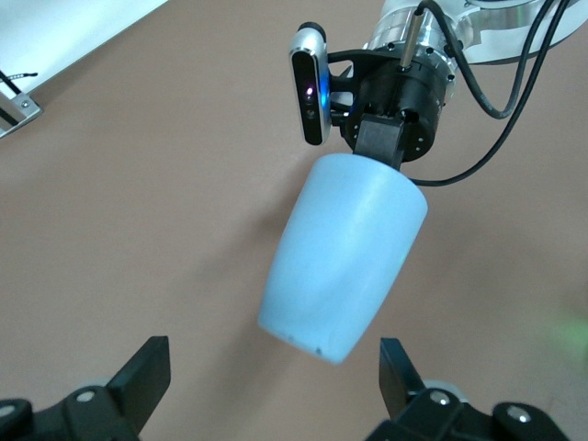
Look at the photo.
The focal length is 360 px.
If I drew a straight line from the spot at pixel (467, 231) to the spot at pixel (362, 260), how long would it be (cm)?
50.3
How far does the spot at pixel (362, 260) lie from the point of view of this shot (cm)?
20.2
is the spot at pixel (478, 91) more distant from the lens than the spot at pixel (153, 293)
Yes or no?
no
The spot at pixel (467, 231) or the spot at pixel (380, 411): which one is nearer the camera?
spot at pixel (380, 411)
please estimate depth for the spot at pixel (417, 130)
Measure in cm.
28.1
dist the spot at pixel (417, 130) to the spot at pixel (478, 91) (cm)?
5.7
Is the separation between the spot at pixel (257, 285) and the camera under 25 centimeters? Yes or no?
no
